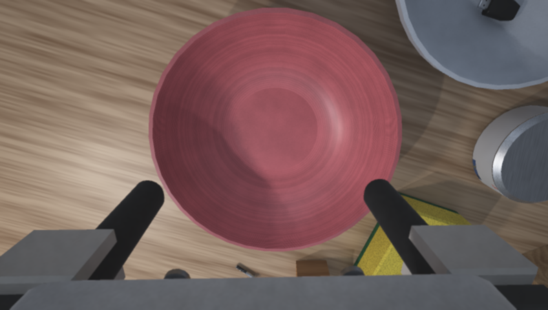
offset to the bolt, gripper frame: 0.025 meters to the left / 0.185 meters down / 0.147 meters forward
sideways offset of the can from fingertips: 0.210 meters to the right
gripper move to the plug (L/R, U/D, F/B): 0.183 meters to the right / 0.084 meters up / 0.135 meters forward
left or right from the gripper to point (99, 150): left
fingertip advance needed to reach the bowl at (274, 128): 0.151 meters
